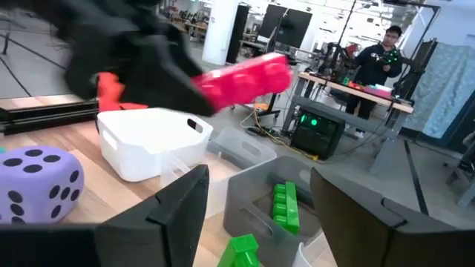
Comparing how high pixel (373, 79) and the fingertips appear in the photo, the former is higher.
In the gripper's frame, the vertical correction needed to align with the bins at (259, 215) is 15.6cm down.
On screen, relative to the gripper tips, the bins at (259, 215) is lower.
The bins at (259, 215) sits 22.7cm from the gripper's fingertips.
